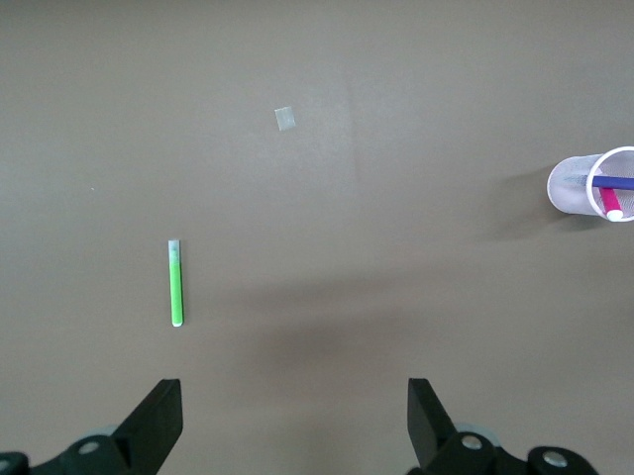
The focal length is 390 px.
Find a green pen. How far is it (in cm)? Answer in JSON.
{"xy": [174, 244], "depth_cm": 56.6}
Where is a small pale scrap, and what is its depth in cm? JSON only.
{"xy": [284, 116], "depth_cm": 54.1}
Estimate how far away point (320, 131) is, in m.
0.543
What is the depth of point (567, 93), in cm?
52.9
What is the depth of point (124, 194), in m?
0.560
